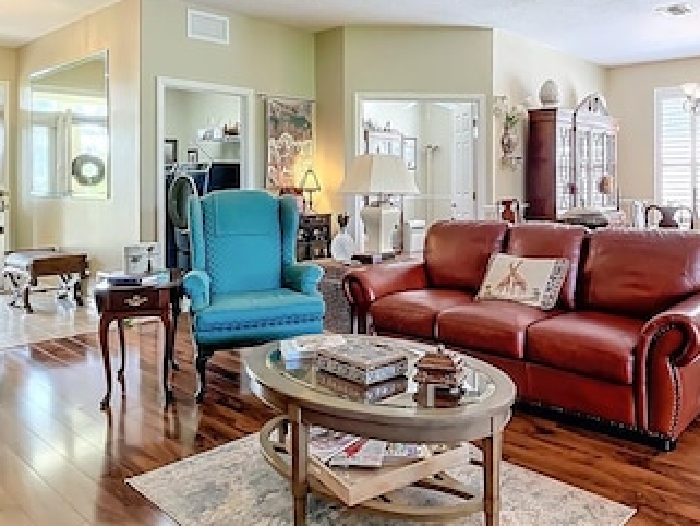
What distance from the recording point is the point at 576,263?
346cm

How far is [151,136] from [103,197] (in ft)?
3.36

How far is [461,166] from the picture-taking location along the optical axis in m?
8.02

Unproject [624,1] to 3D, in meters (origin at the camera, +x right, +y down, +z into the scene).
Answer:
(2.54, -2.42, 5.07)

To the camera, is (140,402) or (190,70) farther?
(190,70)

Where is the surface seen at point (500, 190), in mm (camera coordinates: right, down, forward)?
(1711, -822, 6581)

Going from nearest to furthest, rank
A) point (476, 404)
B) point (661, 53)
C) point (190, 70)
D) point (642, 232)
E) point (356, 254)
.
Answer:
1. point (476, 404)
2. point (642, 232)
3. point (356, 254)
4. point (190, 70)
5. point (661, 53)

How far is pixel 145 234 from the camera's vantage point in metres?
5.88

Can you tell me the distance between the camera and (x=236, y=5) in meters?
5.81

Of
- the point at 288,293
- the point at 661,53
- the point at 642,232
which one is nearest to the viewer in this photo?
the point at 642,232

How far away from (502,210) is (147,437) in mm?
4301

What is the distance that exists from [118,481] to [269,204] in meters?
2.07

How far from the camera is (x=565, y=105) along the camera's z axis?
7.19m

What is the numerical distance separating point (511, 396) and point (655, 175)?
682 centimetres

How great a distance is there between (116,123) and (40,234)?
2.27 metres

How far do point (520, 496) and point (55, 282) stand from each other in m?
6.57

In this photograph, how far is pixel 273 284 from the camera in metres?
4.24

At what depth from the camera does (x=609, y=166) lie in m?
7.52

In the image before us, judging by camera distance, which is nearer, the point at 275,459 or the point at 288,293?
the point at 275,459

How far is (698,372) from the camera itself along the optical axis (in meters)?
2.74

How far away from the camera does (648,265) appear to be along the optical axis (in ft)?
10.3

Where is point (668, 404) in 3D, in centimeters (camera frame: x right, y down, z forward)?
(143, 63, 263)

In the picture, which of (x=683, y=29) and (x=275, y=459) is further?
(x=683, y=29)
